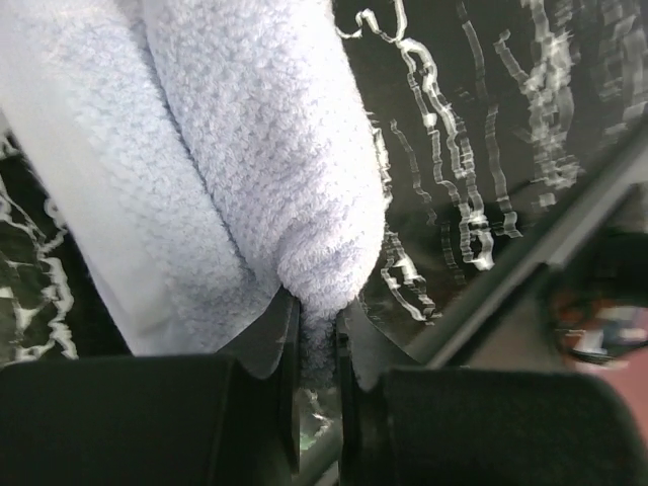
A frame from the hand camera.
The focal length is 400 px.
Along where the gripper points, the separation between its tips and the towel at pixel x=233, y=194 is 0.8 centimeters.
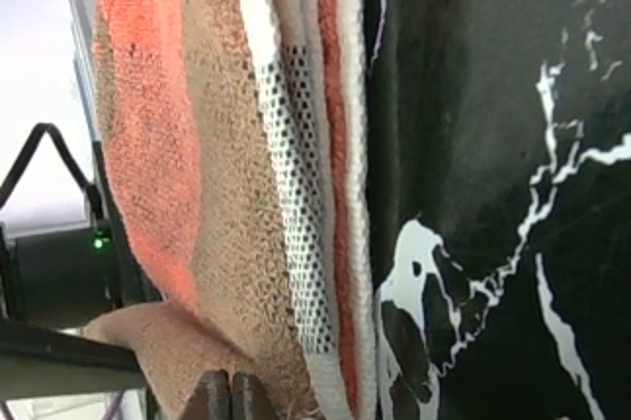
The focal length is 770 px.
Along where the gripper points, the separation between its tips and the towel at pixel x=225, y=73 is 3.0 centimeters.
